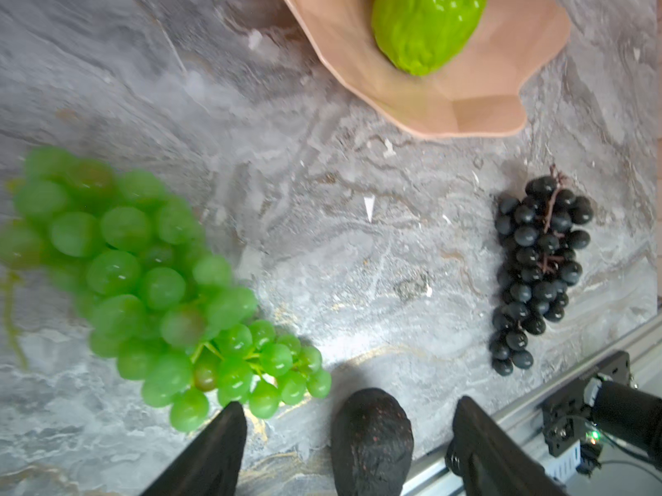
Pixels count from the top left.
- Could you check which is nearer to the camera, point (x=150, y=85) or point (x=374, y=269)?
A) point (x=150, y=85) B) point (x=374, y=269)
- A
- Point (x=150, y=85) and point (x=485, y=442): distance?
A) 5.2 centimetres B) 46.2 centimetres C) 22.3 centimetres D) 10.7 centimetres
- C
- Is distance camera to point (x=637, y=44) smaller than 24 centimetres?
A) No B) Yes
- A
- Distance from point (x=540, y=367) to point (x=637, y=44)?
A) 95.4 centimetres B) 46.0 centimetres C) 197.9 centimetres D) 410.6 centimetres
- B
- How far off is point (x=650, y=43) from whoever took this picture?
A) 39.7 centimetres B) 19.1 centimetres
- A
- In the actual world, point (x=650, y=43) is how far from point (x=571, y=234)?
A) 40.7 centimetres B) 21.3 centimetres
- A
- What's nearer the camera in this picture, point (x=540, y=367) or point (x=571, y=234)?
A) point (x=540, y=367) B) point (x=571, y=234)
- B
- depth of point (x=485, y=442)
A) 3.6 centimetres B) 6.8 centimetres
- B
